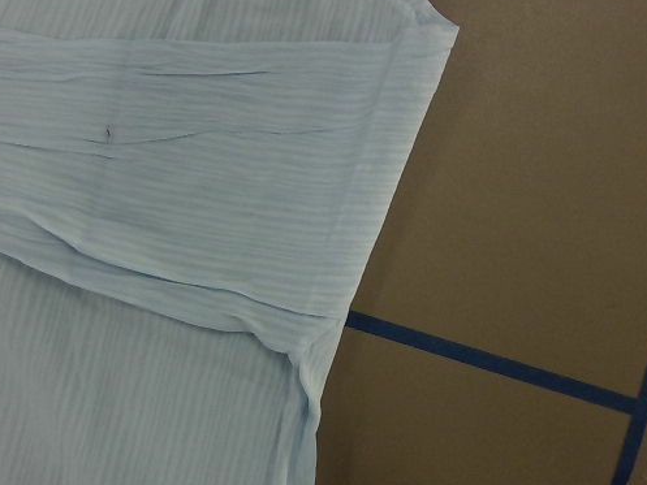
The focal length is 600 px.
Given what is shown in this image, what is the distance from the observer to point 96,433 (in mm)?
339

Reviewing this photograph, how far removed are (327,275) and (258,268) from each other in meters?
0.039

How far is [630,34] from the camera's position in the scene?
35.1 centimetres

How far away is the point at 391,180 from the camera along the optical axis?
13.33 inches

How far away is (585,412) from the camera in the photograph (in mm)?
346

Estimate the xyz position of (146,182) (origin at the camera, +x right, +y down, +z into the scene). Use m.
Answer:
(-0.100, -0.034, 0.343)

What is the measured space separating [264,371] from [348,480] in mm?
79

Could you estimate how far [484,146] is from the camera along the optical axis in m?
0.349

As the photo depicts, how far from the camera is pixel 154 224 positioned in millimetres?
342

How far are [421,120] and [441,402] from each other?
16.2 centimetres

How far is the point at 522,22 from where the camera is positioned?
0.351 m

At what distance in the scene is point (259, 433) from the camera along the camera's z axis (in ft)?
1.108

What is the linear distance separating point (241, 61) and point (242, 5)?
33 mm

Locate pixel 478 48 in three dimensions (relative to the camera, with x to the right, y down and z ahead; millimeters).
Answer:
(91, -114, 350)

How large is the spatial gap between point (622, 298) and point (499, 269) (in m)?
0.074

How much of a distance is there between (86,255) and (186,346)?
0.248 ft

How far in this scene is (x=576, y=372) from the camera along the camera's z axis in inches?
13.64

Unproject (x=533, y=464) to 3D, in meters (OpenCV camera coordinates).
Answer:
(0.121, 0.128, 0.345)
